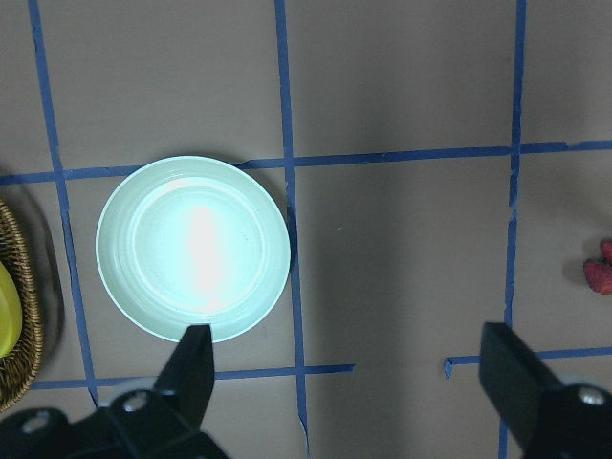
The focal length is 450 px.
1. Suppose someone pokes the strawberry at pixel 598,273 so it slides left in the picture; does it go away from the centre or toward the centre of the frame? Answer in JSON.
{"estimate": "toward the centre"}
2. Sliding the camera sideways to centre the plate at pixel 192,239, which way should it move, left or right? Answer in JSON.
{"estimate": "left"}
3. If the plate at pixel 192,239 were nudged away from the picture's centre line, which way would it travel, right or left? Answer in JSON.
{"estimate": "left"}
